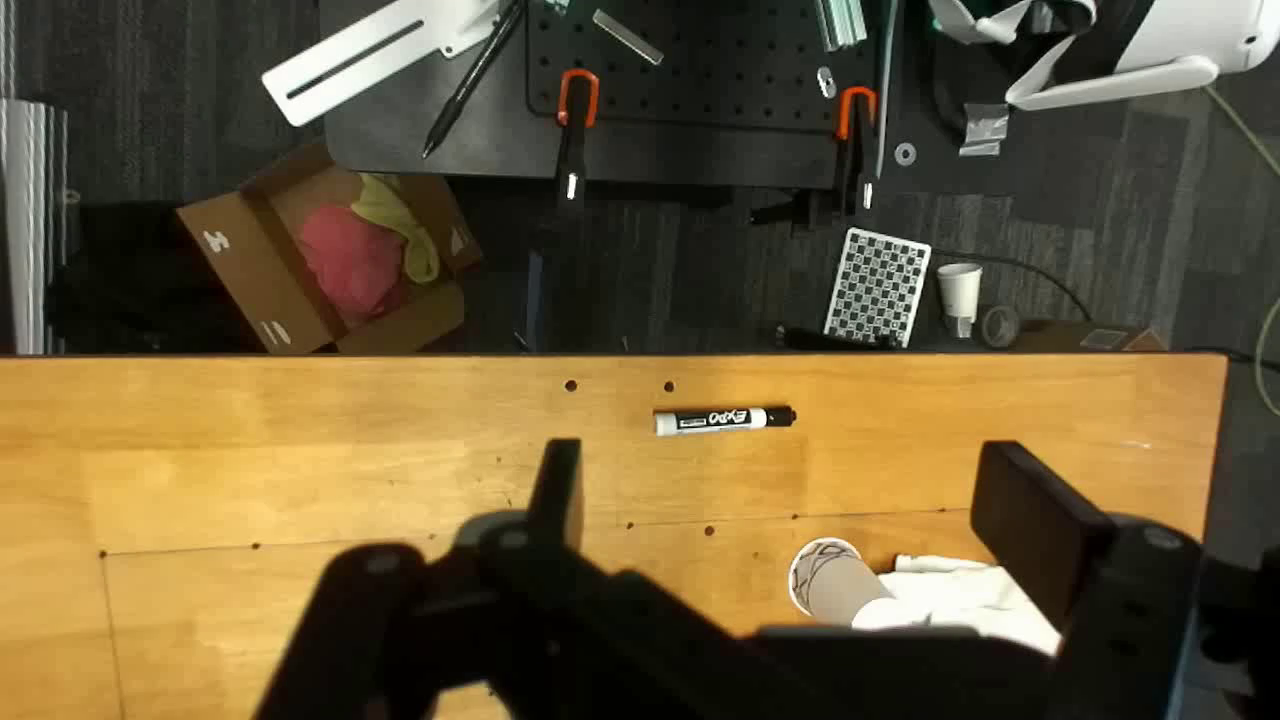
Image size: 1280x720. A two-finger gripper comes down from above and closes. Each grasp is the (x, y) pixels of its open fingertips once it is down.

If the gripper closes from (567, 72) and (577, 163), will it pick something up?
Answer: No

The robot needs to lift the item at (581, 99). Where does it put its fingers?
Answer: [[546, 139], [594, 148]]

